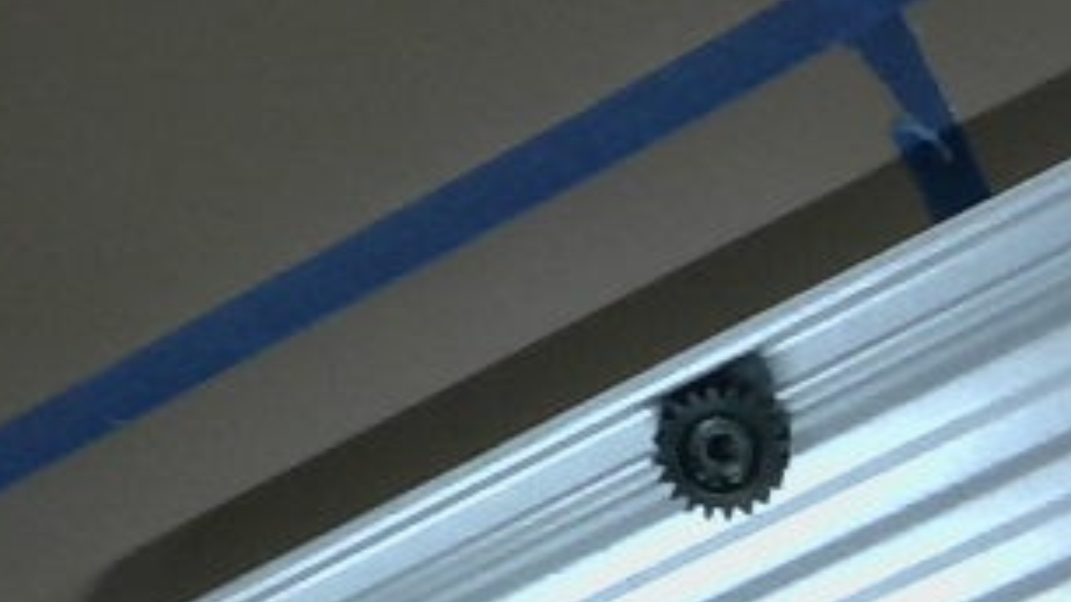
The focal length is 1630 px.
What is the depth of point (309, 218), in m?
0.258
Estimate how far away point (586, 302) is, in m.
0.259
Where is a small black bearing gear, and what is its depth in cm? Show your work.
Position in the image: (722, 428)
Opposite edges: (696, 378), (752, 510)
Size in pixels = sqrt((752 - 696)**2 + (510 - 378)**2) = 143 px
True size ~ 2.2 cm
Distance = focal length * true size / size in pixels = 1630 * 2.2 / 143 = 25.1 cm
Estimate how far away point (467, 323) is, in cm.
26.1
